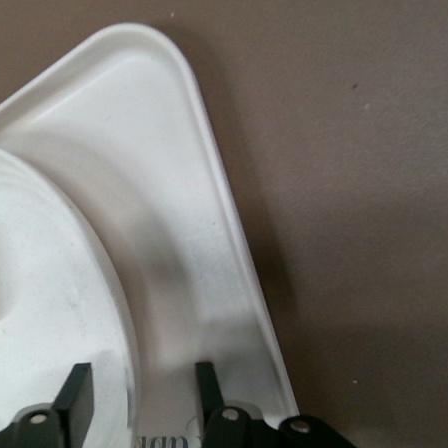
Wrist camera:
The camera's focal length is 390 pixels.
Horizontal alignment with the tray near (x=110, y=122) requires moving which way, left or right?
Left
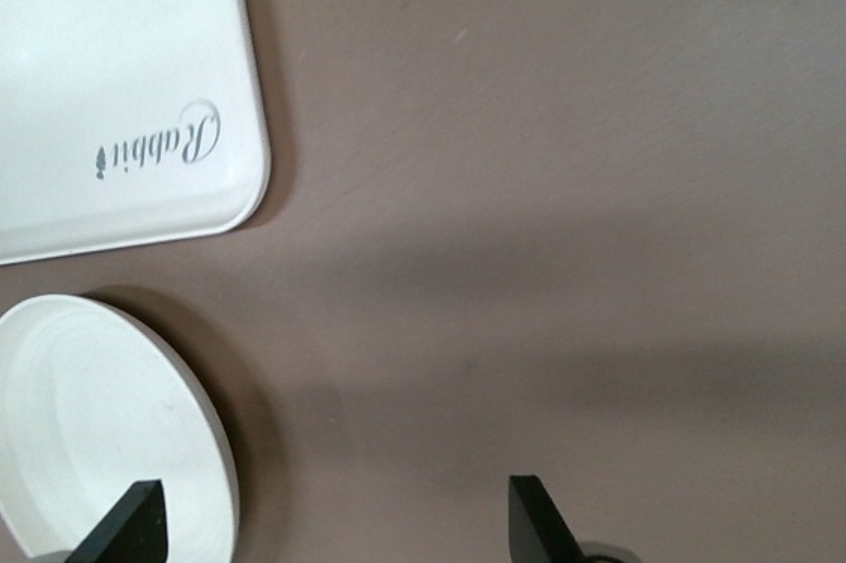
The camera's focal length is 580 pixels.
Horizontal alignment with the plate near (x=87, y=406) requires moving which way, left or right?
Left
